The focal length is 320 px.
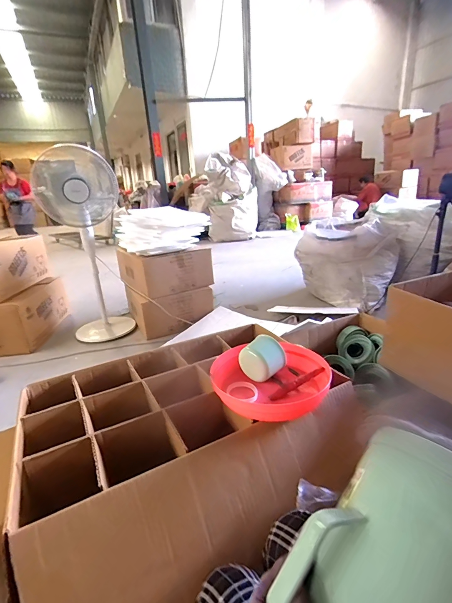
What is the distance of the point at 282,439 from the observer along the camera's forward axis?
56.7 centimetres

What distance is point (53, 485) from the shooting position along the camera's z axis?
517 mm

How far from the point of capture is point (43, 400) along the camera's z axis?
2.357 ft

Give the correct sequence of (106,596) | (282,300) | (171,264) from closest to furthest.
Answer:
(106,596) → (171,264) → (282,300)

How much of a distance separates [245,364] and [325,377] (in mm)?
164

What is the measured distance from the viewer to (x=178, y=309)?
88.44 inches

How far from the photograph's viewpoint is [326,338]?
140.0 centimetres

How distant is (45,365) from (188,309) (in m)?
0.927

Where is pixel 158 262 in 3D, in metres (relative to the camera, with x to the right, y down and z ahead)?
(-0.435, -0.253, 2.070)

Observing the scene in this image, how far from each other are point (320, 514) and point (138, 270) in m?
1.957

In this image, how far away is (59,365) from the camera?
5.918 ft

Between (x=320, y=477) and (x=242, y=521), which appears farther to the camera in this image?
(x=320, y=477)

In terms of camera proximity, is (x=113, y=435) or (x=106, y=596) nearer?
(x=106, y=596)

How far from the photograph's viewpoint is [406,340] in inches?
37.05

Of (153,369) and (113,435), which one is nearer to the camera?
(113,435)

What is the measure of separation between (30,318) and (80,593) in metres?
1.908

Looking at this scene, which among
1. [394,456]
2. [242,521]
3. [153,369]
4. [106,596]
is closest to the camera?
[394,456]

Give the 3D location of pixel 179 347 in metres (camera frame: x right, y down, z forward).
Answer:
(-0.129, 0.127, 0.886)

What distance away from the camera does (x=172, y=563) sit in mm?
444

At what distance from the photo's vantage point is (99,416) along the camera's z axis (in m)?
0.667

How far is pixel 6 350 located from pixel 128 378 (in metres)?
1.593

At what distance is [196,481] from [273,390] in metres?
0.224

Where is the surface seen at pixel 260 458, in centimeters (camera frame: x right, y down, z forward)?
(5.8, 26.3, 53.8)
